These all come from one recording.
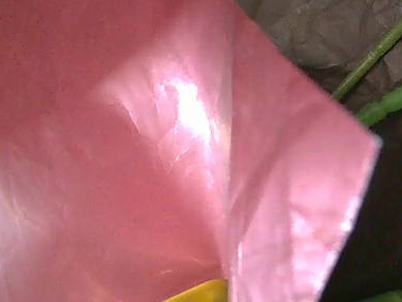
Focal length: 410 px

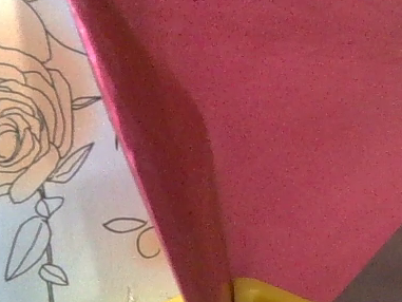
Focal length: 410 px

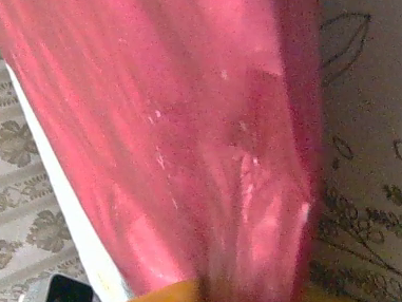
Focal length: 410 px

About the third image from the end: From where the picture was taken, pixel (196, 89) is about 5.0 inches away.
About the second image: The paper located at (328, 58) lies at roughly 4.0 inches from the camera.
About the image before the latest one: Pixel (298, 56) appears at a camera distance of 3.8 inches.
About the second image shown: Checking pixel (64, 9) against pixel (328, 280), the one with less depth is pixel (64, 9).
